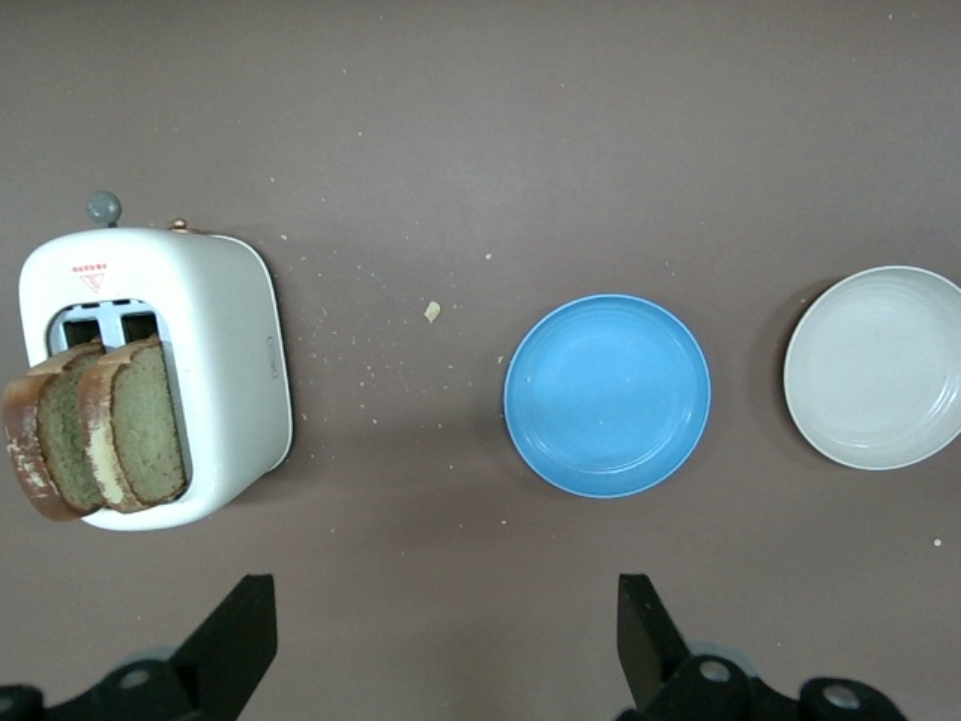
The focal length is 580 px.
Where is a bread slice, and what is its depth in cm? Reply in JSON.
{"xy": [41, 421], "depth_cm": 34.9}
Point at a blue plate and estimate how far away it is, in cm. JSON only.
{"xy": [608, 382], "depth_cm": 57.1}
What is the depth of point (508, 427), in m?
0.559
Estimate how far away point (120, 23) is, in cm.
52.6
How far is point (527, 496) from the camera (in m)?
0.594
